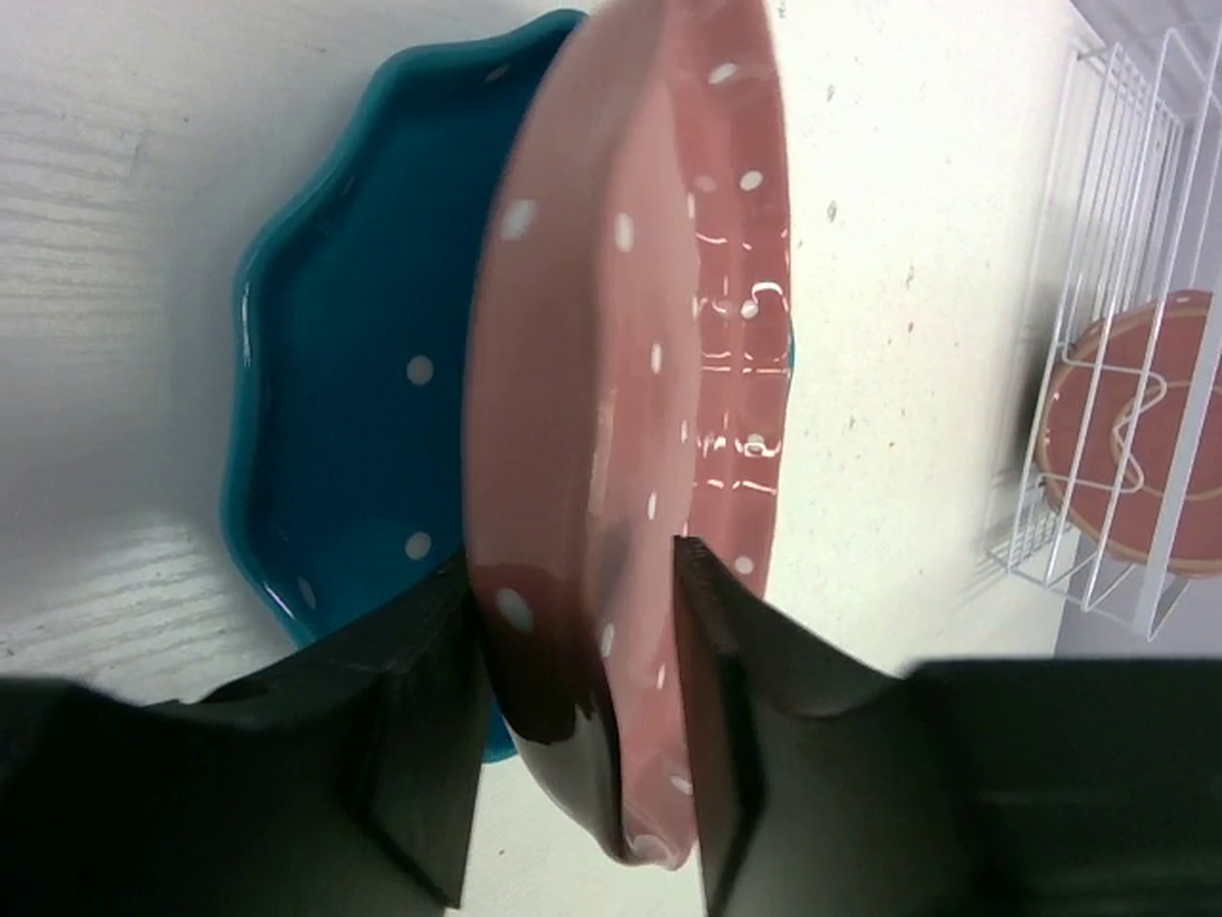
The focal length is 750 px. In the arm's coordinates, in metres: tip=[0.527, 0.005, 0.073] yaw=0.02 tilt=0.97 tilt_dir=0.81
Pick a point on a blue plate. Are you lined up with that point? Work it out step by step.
Blue plate: at (340, 511)
Going straight down, the gripper lands at: (435, 496)
Error right in the picture ≈ -0.024 m
Error up in the picture ≈ 0.001 m
Picture right, in the arm's axes = (cos(yaw), sin(yaw)) = (cos(0.02), sin(0.02)) = (1.000, 0.020)
Picture up, in the arm's axes = (-sin(yaw), cos(yaw)) = (-0.020, 1.000)
Move = error right · picture right + error up · picture up = -0.024 · (1.000, 0.020) + 0.001 · (-0.020, 1.000) = (-0.024, 0.001) m
Target = tip + move = (0.527, 0.005) + (-0.024, 0.001) = (0.503, 0.006) m
Distance to move = √((-0.024)² + 0.001²) = 0.024 m
Lined up (within 0.02 m)? 0.024 ≥ 0.02, so no
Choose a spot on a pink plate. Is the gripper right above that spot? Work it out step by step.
Pink plate: at (569, 386)
Going straight down, the gripper lands at: (435, 496)
Error right in the picture ≈ -0.026 m, ignoring height (the point only appears right of the landing spot because of the viewpoint)
Error up in the picture ≈ 0.039 m
Picture right, in the arm's axes = (cos(yaw), sin(yaw)) = (cos(0.02), sin(0.02)) = (1.000, 0.020)
Picture up, in the arm's axes = (-sin(yaw), cos(yaw)) = (-0.020, 1.000)
Move = error right · picture right + error up · picture up = -0.026 · (1.000, 0.020) + 0.039 · (-0.020, 1.000) = (-0.027, 0.038) m
Target = tip + move = (0.527, 0.005) + (-0.027, 0.038) = (0.500, 0.043) m
Distance to move = √((-0.027)² + 0.038²) = 0.047 m
Lined up (within 0.02 m)? 0.047 ≥ 0.02, so no
